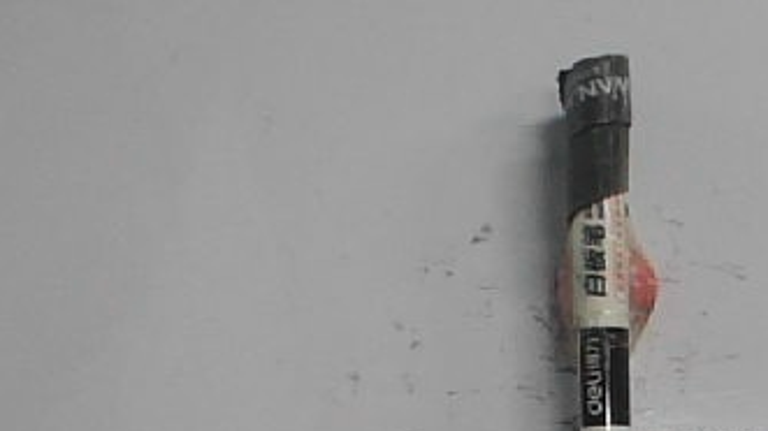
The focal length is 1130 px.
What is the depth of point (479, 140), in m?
0.35
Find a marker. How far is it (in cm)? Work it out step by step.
Location: (597, 82)
Opposite edges: (572, 297), (630, 296)
Size in pixels = √((630 − 572)² + (297 − 296)²) = 58 px
True size ≈ 1.6 cm
Distance from the camera = focal length × true size / size in pixels = 1130 × 1.6 / 58 = 31.2 cm
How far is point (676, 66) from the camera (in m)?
0.36
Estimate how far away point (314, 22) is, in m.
0.36
